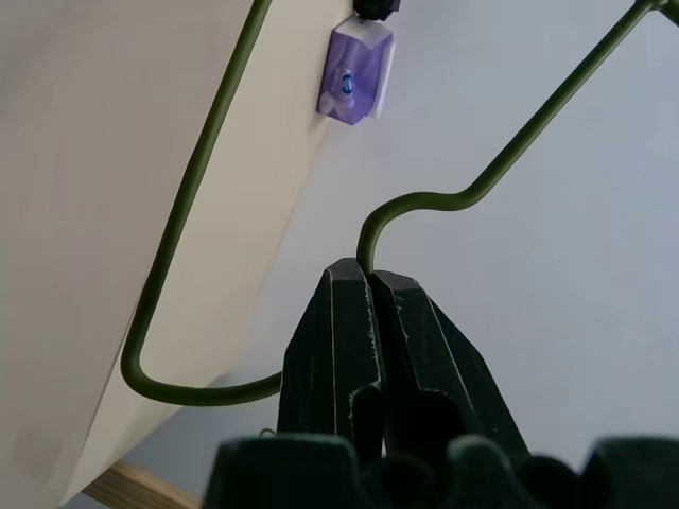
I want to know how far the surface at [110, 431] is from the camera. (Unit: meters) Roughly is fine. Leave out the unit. 0.39
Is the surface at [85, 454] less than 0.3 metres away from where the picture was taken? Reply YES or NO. NO
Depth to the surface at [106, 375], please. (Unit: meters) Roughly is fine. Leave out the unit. 0.34
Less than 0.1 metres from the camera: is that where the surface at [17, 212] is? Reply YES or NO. NO
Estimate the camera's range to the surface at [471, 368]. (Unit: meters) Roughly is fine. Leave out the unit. 0.06
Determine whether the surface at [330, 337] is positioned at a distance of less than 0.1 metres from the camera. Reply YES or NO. YES
